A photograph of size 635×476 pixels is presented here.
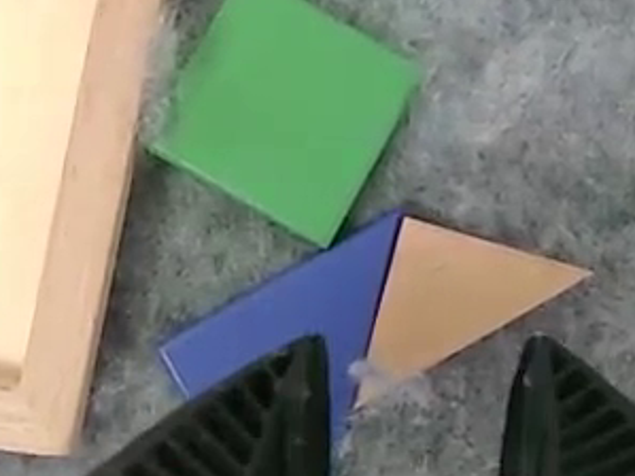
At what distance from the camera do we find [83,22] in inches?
6.62

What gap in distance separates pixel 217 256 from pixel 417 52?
5.1 cm

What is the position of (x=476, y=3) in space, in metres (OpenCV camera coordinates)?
(0.029, -0.043, 0.171)

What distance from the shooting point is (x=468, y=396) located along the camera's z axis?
0.171 m

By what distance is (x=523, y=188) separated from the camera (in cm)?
17.2

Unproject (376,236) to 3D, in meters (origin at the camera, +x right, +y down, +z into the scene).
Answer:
(0.010, 0.000, 0.164)

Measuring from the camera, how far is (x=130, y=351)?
16.9cm

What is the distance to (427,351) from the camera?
0.165 meters

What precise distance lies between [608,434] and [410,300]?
6.0 cm

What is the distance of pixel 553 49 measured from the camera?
17.2 cm

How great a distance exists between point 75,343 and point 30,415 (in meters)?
0.013

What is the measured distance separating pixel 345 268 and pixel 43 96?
0.059m

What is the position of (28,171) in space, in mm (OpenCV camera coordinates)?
(-49, -11, 167)

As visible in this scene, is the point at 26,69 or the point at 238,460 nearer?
the point at 238,460

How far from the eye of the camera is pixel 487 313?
0.544 feet

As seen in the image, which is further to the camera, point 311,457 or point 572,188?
point 572,188

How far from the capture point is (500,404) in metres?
0.172

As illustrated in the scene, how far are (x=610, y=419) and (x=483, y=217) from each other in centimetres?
6.4

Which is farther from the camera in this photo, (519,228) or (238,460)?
(519,228)

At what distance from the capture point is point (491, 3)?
0.171 m

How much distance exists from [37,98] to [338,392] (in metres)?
0.072
